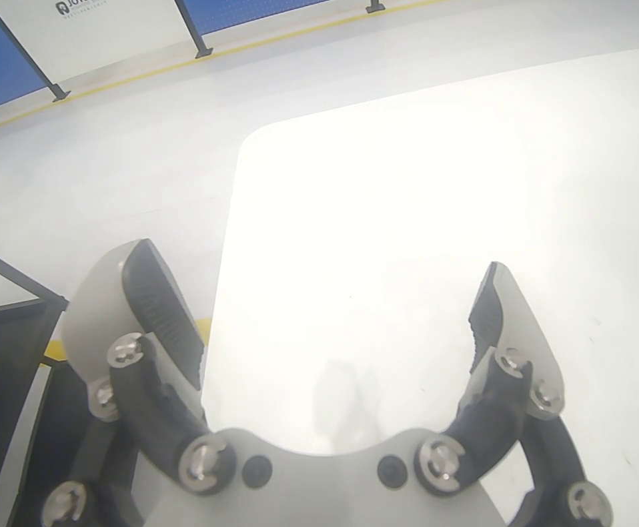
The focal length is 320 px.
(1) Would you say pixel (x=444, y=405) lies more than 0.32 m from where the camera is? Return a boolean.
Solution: False
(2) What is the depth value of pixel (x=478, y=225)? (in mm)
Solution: 290
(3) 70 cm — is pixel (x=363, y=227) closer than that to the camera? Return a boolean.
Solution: True
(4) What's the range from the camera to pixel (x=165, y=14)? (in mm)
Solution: 2382
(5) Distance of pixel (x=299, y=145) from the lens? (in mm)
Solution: 426
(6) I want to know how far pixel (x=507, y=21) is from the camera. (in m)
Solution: 1.883
